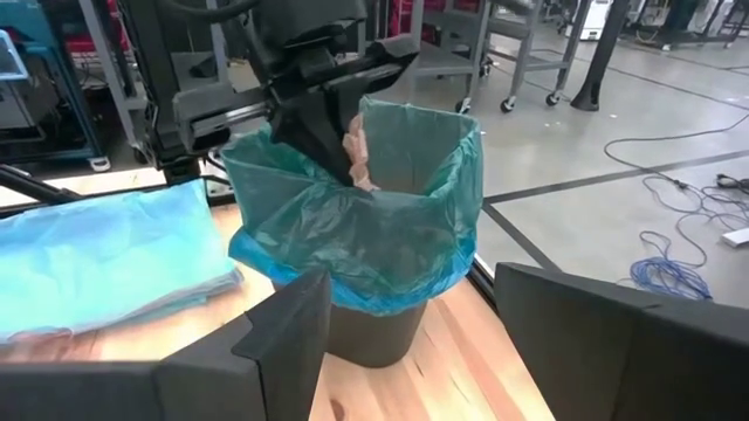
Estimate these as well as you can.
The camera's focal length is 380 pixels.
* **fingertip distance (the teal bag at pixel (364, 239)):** 15 cm
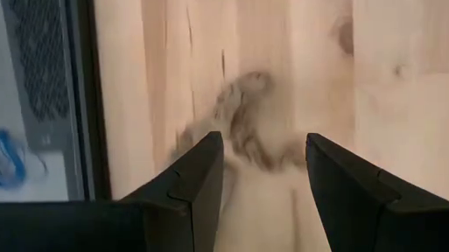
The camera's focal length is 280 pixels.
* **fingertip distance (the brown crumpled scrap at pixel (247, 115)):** 12 cm
